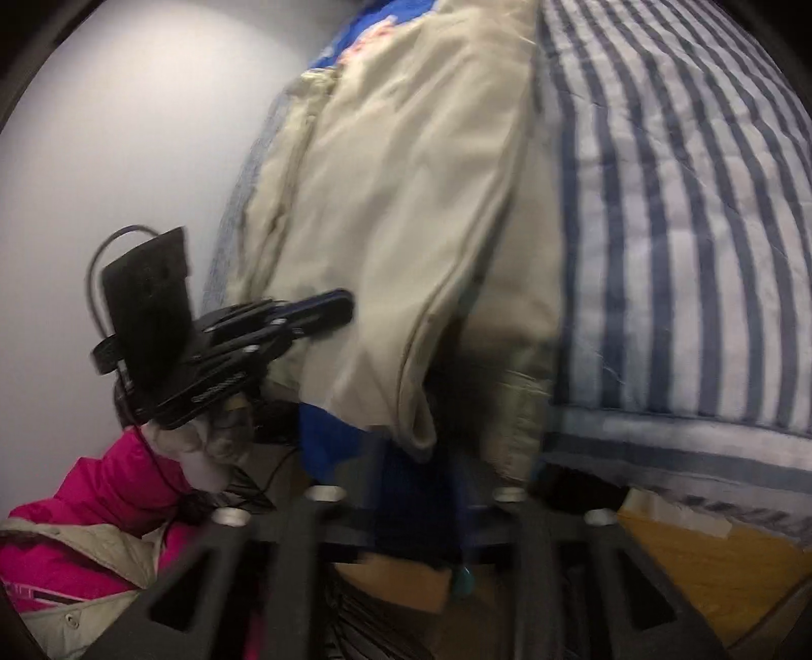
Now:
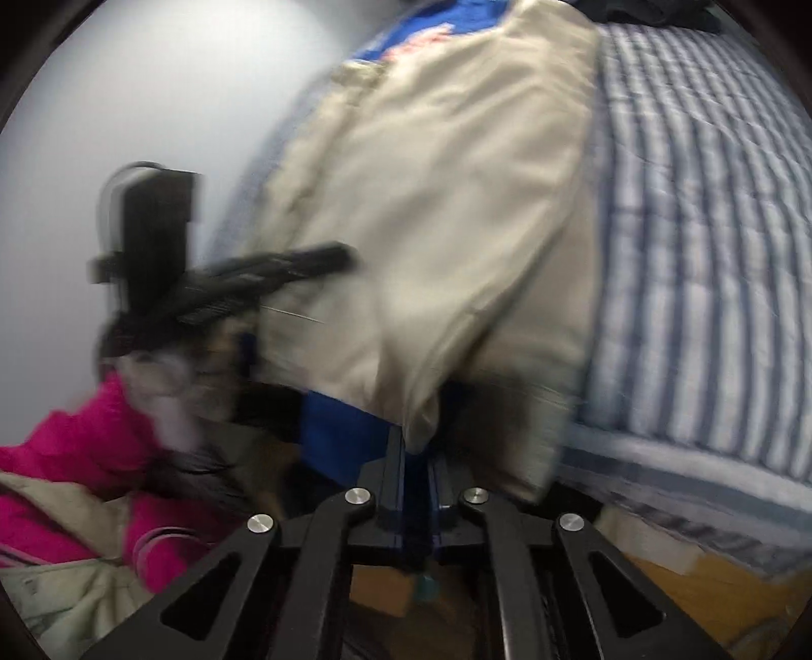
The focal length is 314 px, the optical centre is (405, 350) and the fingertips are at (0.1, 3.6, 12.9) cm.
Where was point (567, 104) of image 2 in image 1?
[503, 66]
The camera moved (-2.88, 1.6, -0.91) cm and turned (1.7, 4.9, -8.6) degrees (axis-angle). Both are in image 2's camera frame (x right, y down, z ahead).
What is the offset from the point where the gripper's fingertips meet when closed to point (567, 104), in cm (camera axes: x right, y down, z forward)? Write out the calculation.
Match in image 1: (503, 66)
Lens distortion: too large to triangulate
Estimated depth ~ 13.2 cm
Right of the camera ~ 10.2 cm
Down from the camera ~ -15.6 cm
From the fingertips = (right, down, depth) - fingertips = (10.2, -15.6, 13.2) - (0.1, 3.6, 12.9) = (10.1, -19.2, 0.3) cm
Between the fingers? no
